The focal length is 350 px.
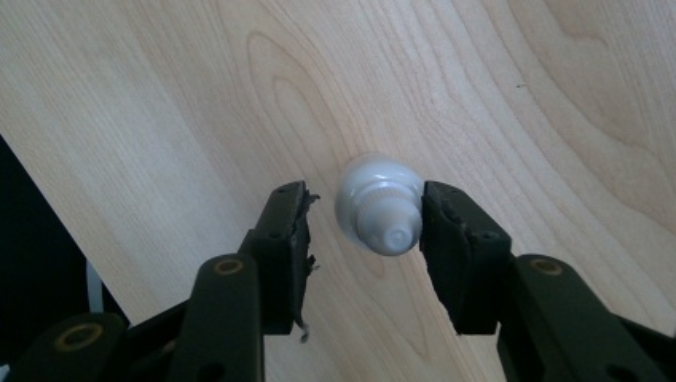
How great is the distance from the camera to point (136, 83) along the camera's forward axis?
154 mm

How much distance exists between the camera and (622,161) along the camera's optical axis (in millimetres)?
153

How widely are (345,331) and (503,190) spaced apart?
0.101 meters

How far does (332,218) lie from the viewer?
0.161 meters

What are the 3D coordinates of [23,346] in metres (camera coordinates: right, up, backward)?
(-0.243, -0.120, -0.267)

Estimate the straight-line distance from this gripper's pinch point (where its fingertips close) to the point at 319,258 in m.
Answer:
0.061

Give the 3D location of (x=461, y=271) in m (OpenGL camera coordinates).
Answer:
(0.027, -0.018, -0.076)

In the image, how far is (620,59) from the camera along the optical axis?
146 mm

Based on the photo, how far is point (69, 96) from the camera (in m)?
0.156

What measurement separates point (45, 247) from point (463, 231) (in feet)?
0.983

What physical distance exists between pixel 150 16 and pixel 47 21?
0.153ft

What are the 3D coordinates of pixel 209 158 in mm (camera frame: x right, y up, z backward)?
(-59, 15, -159)

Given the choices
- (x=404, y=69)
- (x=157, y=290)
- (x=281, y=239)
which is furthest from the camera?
(x=157, y=290)

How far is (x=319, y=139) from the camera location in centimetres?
15.6

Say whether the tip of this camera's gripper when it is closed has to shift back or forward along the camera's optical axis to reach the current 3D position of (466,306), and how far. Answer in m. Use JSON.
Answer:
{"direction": "back", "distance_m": 0.036}

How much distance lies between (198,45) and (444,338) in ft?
0.584

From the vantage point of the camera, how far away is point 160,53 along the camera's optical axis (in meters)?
0.152

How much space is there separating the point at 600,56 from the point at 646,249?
9.1cm

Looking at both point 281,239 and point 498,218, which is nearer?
point 281,239

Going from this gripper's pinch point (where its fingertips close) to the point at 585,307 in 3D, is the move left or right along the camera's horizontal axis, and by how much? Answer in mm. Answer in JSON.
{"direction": "right", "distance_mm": 33}

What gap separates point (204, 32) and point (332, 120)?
67 mm

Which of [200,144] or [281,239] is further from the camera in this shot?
[200,144]

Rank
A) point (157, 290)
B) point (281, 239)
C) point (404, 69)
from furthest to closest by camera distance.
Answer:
point (157, 290)
point (404, 69)
point (281, 239)

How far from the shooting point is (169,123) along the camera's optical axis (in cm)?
15.7

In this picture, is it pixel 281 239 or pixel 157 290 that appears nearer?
pixel 281 239

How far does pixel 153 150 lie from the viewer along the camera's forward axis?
0.159 meters

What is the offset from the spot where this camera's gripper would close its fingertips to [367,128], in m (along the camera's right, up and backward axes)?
(0.005, 0.034, -0.042)
